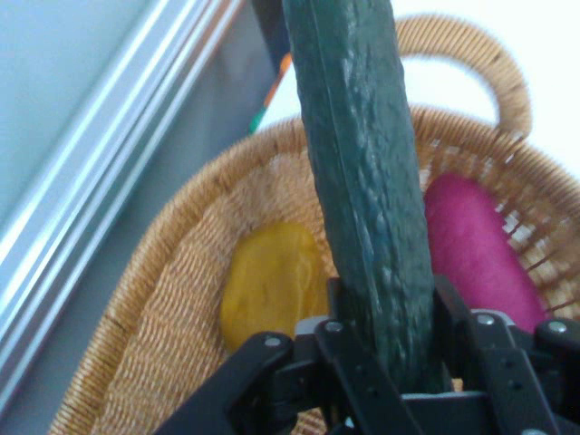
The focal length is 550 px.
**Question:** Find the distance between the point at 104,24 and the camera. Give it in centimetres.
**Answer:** about 52.2 centimetres

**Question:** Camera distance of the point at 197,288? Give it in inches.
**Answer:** about 13.4 inches

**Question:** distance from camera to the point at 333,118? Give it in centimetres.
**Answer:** about 15.4 centimetres

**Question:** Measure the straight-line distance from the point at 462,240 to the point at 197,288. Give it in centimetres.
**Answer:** about 16.0 centimetres

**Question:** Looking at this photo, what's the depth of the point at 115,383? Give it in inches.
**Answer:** about 11.6 inches

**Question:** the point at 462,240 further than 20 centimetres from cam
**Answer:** yes

